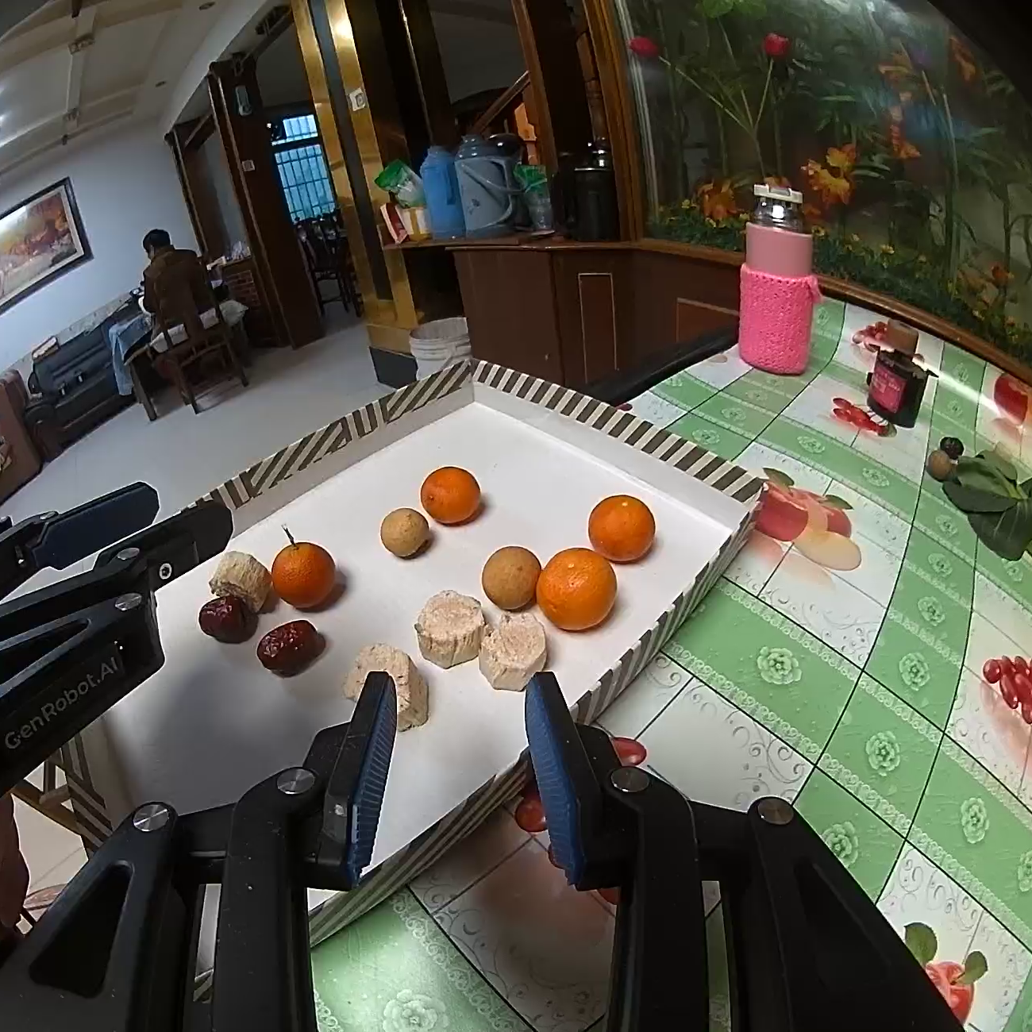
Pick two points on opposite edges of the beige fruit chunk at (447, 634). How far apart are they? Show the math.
Actual span ~ 3.1 cm
Endpoints: (437, 665), (461, 595)
Span in pixels = sqrt((461 - 437)**2 + (665 - 595)**2) = 74 px
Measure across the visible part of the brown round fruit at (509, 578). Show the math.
Actual span ~ 2.7 cm
Endpoints: (501, 607), (518, 546)
Span in pixels = sqrt((518 - 501)**2 + (607 - 546)**2) = 63 px
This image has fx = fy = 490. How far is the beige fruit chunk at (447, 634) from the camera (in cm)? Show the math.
Distance = focal length * actual span / span in pixels = 490 * 3.1 / 74 = 20.5 cm
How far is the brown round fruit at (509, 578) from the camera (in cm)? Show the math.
Distance = focal length * actual span / span in pixels = 490 * 2.7 / 63 = 21.0 cm
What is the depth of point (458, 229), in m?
1.372
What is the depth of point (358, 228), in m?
1.787
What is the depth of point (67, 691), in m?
0.076
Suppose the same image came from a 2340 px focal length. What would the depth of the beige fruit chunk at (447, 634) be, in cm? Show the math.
Distance = focal length * actual span / span in pixels = 2340 * 3.1 / 74 = 98.0 cm
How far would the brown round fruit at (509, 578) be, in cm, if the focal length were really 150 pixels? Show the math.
Distance = focal length * actual span / span in pixels = 150 * 2.7 / 63 = 6.4 cm
